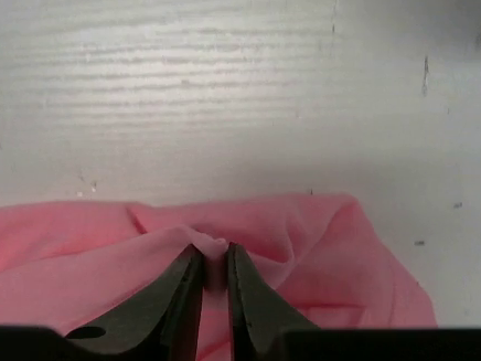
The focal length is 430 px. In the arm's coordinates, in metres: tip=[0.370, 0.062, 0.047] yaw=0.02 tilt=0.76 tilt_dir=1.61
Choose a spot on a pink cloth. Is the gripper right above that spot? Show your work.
Pink cloth: pixel (54, 264)
Where the gripper would land: (217, 244)
Gap right in the picture ≈ -0.068 m
Gap up in the picture ≈ -0.012 m
Picture right, in the arm's axes = (cos(yaw), sin(yaw)) = (cos(0.02), sin(0.02)) = (1.000, 0.020)
Picture up, in the arm's axes = (-sin(yaw), cos(yaw)) = (-0.020, 1.000)
Move = gap right × picture right + gap up × picture up = -0.068 × (1.000, 0.020) + (-0.012) × (-0.020, 1.000) = (-0.068, -0.013) m
New position = tip + move = (0.370, 0.062) + (-0.068, -0.013) = (0.302, 0.049) m
Distance to move = √((-0.068)² + (-0.013)²) = 0.069 m
Lined up (within 0.02 m)? 0.069 ≥ 0.02, so no
